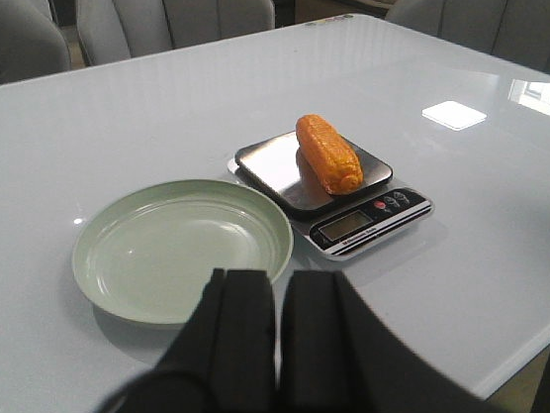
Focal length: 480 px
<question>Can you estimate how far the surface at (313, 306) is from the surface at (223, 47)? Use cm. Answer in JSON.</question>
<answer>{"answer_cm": 92.8}</answer>
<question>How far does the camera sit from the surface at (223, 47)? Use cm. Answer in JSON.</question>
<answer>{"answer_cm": 95.7}</answer>
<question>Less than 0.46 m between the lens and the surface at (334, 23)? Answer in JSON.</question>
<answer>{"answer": false}</answer>
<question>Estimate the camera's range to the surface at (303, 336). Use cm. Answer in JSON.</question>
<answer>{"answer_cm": 9.0}</answer>
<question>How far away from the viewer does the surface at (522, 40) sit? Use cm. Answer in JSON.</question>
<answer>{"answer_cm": 105.0}</answer>
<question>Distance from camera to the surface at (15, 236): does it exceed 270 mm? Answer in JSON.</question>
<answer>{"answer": true}</answer>
